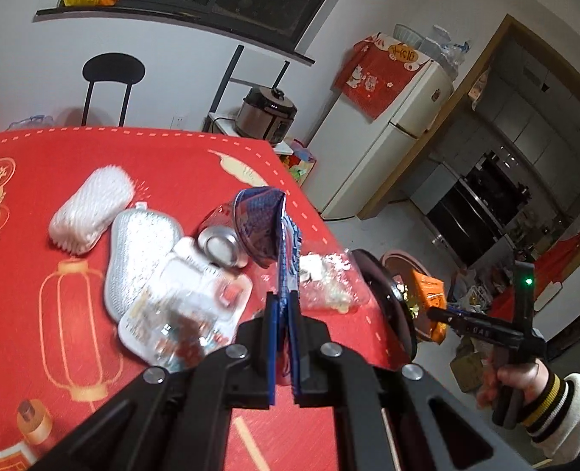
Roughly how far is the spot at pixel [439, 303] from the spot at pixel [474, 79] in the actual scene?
Around 1.937 m
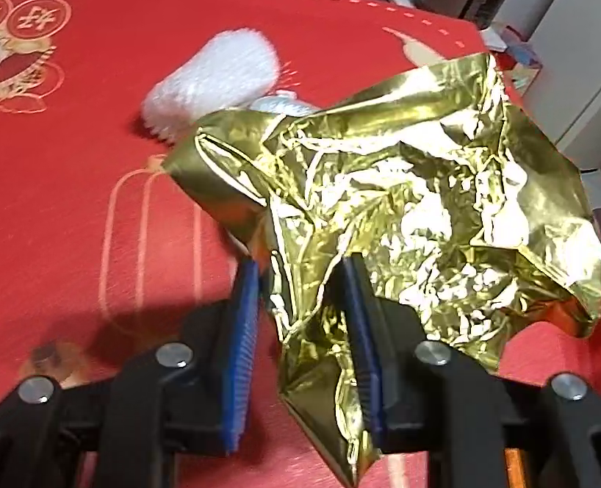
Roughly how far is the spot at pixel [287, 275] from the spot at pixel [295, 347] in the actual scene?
Around 0.019 m
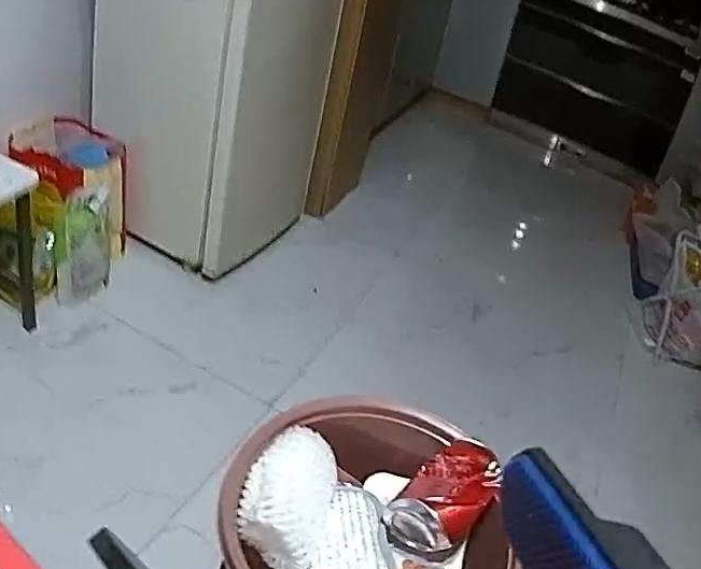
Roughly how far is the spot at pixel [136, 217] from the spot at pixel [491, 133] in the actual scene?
Around 1.937 m
